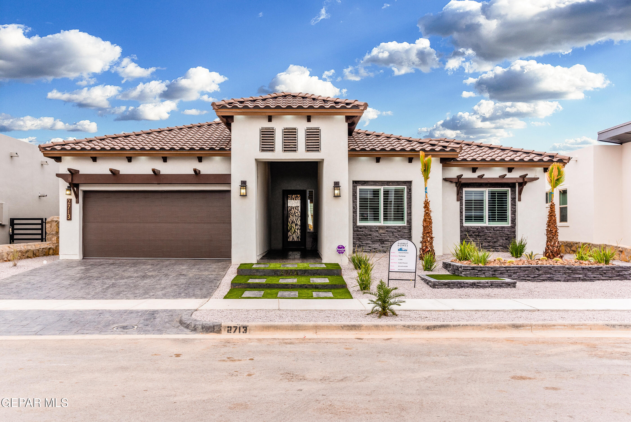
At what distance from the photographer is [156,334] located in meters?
6.56

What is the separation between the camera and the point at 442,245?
15.0 m

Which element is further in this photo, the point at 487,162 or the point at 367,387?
the point at 487,162

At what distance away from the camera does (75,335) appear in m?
6.46

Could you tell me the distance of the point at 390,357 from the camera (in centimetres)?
545

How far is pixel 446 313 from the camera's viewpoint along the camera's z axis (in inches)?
303

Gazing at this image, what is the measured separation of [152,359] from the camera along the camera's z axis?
17.5 ft

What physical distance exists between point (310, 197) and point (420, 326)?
1180cm

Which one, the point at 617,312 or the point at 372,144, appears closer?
the point at 617,312

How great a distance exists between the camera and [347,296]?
9102 mm

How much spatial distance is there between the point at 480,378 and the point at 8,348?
21.9ft

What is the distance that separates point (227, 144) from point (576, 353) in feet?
40.2

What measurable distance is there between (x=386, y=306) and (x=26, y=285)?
959 cm

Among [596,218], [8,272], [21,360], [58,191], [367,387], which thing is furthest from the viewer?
[58,191]

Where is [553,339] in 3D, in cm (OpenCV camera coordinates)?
(399, 214, 644)

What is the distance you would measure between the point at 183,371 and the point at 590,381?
4954 millimetres

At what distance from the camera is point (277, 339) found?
21.0 feet

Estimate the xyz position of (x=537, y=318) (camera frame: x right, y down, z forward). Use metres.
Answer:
(4.24, 2.05, 7.36)

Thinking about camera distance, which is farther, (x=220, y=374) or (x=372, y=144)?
(x=372, y=144)

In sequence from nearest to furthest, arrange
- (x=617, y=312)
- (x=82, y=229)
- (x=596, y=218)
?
(x=617, y=312) < (x=82, y=229) < (x=596, y=218)

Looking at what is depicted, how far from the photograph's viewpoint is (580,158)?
18.9 metres

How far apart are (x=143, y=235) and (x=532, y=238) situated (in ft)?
50.3

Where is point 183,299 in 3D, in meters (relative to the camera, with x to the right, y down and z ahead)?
(-3.08, 2.06, 8.96)
